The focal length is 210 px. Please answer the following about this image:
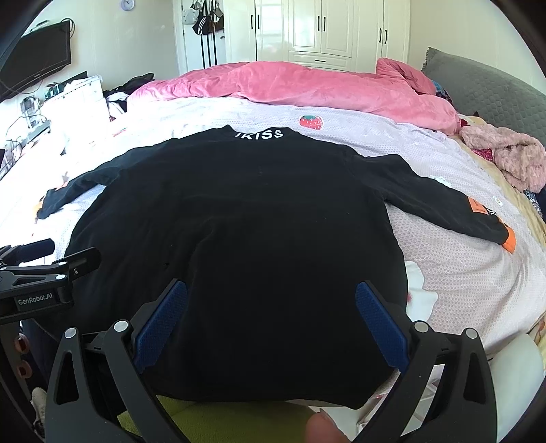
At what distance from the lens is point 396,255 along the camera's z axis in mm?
184

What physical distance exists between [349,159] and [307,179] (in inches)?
3.91

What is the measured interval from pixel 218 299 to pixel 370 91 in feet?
2.132

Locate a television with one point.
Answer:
[33, 64]

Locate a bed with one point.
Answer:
(454,272)

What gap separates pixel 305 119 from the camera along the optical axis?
466 millimetres

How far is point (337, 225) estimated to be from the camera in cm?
22.3

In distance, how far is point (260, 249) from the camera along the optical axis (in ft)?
0.667

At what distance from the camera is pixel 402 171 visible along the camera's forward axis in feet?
0.996

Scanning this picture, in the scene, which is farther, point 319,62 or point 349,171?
point 319,62

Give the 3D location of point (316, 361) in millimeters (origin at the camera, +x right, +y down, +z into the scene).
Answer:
(34, 104, 132)

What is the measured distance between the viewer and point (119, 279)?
0.175m

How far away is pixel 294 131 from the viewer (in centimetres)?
39.8

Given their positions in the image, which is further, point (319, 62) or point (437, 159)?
point (319, 62)

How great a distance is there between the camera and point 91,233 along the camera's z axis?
205mm

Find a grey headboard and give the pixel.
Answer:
(485, 92)

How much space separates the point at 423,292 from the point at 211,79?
933 millimetres

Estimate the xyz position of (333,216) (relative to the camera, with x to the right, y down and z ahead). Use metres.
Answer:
(0.072, -0.009, 0.234)

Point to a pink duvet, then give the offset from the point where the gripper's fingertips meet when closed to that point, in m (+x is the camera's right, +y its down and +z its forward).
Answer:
[290,85], offset (0.056, -0.455, 0.401)

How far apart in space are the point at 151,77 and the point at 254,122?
2.307 m

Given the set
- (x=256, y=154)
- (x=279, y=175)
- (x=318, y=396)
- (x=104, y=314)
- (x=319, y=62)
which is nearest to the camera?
(x=318, y=396)
